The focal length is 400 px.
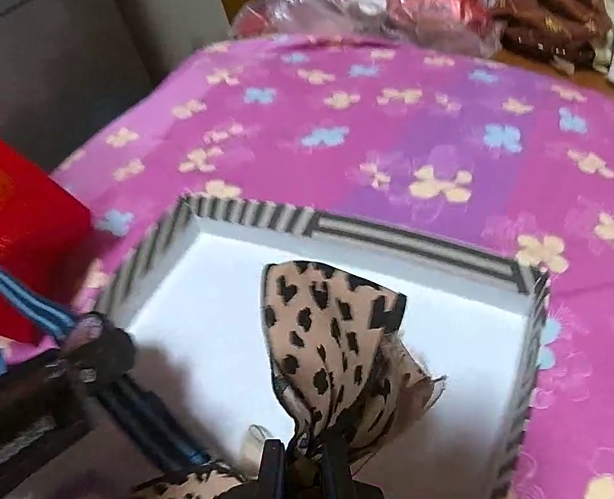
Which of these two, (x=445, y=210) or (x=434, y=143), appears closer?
(x=445, y=210)

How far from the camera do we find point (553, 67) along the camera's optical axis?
537mm

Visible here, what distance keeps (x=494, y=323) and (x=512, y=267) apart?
0.108 ft

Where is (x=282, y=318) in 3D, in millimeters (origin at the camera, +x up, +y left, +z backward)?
(-22, 8, -126)

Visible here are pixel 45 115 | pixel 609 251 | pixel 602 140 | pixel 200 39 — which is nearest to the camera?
pixel 609 251

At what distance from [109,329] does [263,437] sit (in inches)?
3.37

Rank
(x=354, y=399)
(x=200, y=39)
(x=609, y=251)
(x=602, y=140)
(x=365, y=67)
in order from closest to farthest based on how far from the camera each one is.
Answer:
1. (x=354, y=399)
2. (x=609, y=251)
3. (x=602, y=140)
4. (x=365, y=67)
5. (x=200, y=39)

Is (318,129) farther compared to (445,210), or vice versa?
(318,129)

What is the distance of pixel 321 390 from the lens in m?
0.11

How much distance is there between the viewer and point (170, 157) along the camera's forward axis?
390mm

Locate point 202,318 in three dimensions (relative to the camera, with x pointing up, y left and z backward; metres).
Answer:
(-0.039, 0.061, -0.224)

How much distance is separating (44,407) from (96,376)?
5.5 cm

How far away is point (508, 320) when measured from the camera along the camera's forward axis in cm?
18.6

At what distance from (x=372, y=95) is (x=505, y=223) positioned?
9.04 inches

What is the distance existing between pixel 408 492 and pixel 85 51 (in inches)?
49.25

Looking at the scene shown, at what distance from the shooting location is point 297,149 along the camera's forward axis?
34.4 centimetres

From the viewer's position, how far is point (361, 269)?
22.5cm

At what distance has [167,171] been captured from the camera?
369mm

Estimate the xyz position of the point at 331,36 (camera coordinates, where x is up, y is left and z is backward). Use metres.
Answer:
(0.339, -0.038, -0.557)

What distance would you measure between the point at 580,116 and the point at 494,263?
308mm

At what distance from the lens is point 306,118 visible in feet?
1.27

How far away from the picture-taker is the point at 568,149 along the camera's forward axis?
11.67 inches

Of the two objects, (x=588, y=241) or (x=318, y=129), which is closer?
(x=588, y=241)
